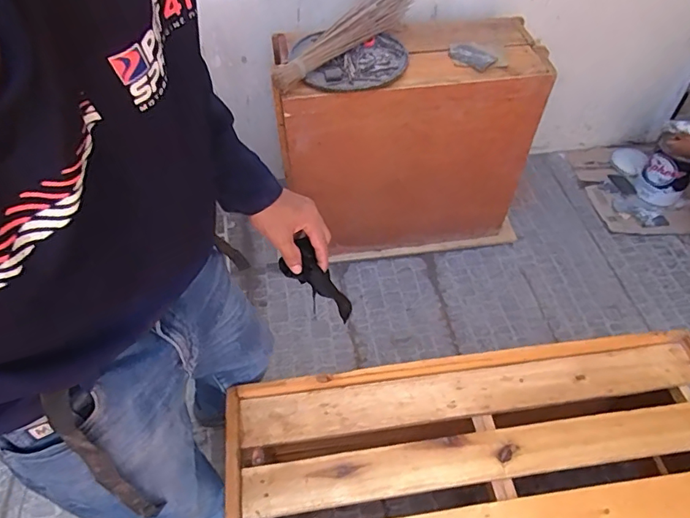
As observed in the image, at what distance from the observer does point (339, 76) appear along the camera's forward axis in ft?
3.78

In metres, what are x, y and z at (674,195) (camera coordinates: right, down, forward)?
(1.135, -0.218, 1.656)

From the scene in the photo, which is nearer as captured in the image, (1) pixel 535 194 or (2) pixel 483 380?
(2) pixel 483 380

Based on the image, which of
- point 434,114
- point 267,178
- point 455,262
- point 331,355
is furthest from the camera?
point 455,262

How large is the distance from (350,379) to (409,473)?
0.658ft

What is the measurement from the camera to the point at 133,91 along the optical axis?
0.30 meters

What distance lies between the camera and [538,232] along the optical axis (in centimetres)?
168.5

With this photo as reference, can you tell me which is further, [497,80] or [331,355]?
[331,355]

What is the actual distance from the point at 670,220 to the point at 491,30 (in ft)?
3.05

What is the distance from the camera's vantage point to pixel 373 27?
1219 millimetres

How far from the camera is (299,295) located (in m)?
1.52

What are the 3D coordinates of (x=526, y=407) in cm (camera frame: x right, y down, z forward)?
(34.4, 28.2, 90.5)

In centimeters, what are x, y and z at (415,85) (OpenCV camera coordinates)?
(16.5, -40.4, 114.1)

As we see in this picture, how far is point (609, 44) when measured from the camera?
1.61 meters

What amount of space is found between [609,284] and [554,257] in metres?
0.18

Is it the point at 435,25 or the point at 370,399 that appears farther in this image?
the point at 435,25

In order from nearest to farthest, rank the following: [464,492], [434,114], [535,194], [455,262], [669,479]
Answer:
[669,479] < [464,492] < [434,114] < [455,262] < [535,194]

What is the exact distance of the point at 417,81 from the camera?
3.752 feet

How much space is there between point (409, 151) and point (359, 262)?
0.42m

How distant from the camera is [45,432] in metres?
0.49

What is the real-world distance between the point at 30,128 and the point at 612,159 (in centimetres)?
203.1

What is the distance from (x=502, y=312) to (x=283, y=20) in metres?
1.06

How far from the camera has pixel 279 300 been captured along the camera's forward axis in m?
1.52
